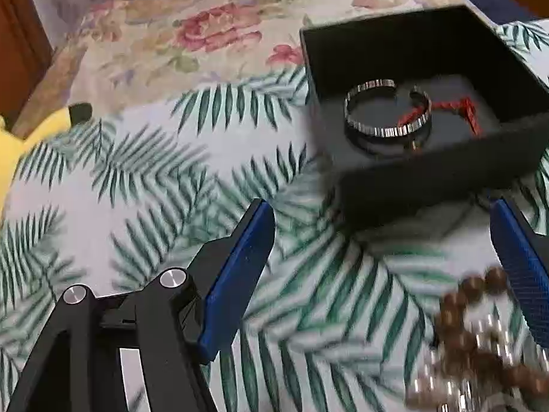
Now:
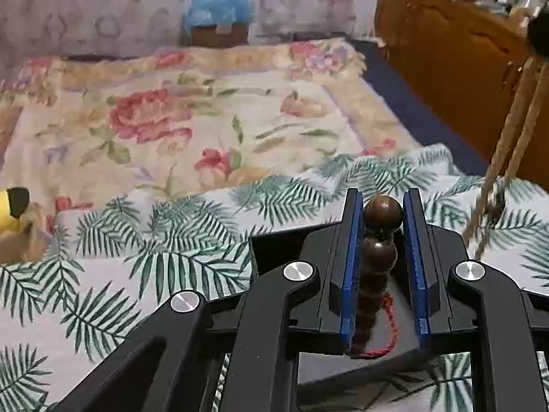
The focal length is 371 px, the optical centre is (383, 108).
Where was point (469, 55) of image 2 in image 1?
out of view
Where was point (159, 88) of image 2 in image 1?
[225, 4]
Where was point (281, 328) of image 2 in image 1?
on the gripper
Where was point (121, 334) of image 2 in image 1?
[151, 170]
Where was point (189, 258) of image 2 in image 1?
[239, 86]
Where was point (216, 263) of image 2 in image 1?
[268, 87]
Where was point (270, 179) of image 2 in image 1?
hidden
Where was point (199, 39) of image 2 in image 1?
out of view
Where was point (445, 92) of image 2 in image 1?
out of view
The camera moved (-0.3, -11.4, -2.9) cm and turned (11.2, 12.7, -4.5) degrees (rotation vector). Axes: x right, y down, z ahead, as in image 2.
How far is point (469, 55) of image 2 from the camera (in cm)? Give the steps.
Match in image 1: out of view, so can't triangulate
Estimated depth: about 167.6 cm
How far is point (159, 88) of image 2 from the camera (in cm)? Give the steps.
Match in image 1: (225, 4)
Lens distortion: too large to triangulate
Estimated depth: about 101.3 cm
